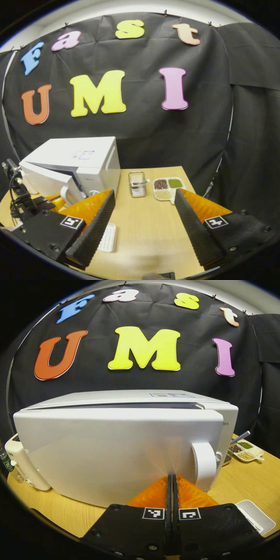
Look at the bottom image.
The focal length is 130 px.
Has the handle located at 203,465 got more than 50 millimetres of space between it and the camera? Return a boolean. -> true
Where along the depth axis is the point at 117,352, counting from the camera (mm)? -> 495
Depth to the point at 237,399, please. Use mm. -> 591
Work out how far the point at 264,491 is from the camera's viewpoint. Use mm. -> 145
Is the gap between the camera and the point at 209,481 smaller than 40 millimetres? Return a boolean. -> false
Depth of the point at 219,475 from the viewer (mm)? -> 269
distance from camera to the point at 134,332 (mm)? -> 472
